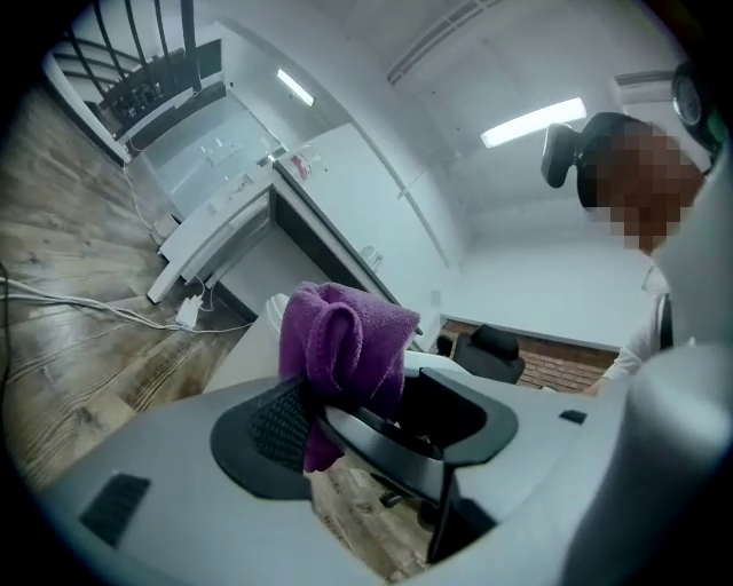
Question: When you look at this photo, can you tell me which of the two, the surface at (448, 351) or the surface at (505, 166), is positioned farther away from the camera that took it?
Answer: The surface at (505, 166).

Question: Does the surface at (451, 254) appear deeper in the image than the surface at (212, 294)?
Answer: Yes.

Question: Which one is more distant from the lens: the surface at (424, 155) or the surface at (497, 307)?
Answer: The surface at (424, 155).

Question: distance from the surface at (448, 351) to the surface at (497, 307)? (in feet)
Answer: Around 4.4 feet.

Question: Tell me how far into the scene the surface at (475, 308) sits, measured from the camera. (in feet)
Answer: Around 6.2 feet.

